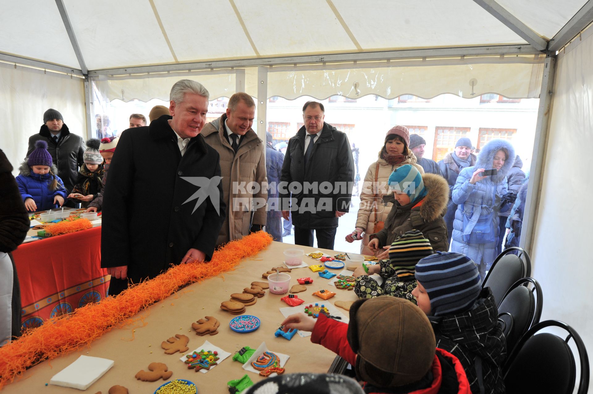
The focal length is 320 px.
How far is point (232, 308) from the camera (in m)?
1.43
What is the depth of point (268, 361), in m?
1.10
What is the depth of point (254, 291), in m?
1.62
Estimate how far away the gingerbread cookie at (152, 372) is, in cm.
99.6
